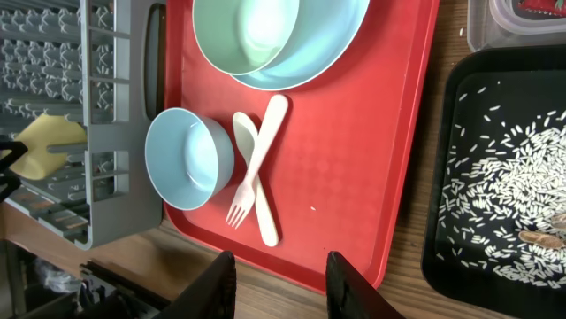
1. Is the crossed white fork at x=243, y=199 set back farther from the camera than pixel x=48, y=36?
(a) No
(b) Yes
(a)
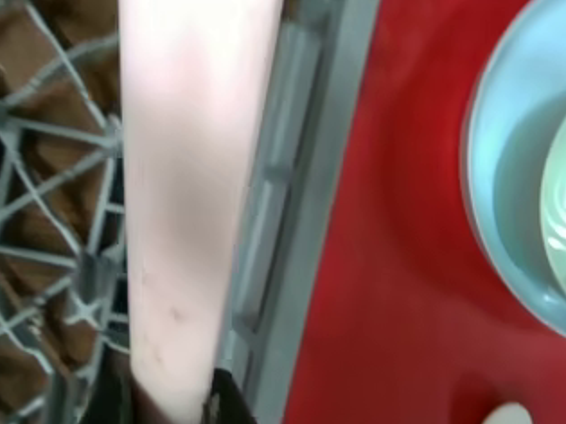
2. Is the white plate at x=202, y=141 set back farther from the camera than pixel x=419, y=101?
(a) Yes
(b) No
(b)
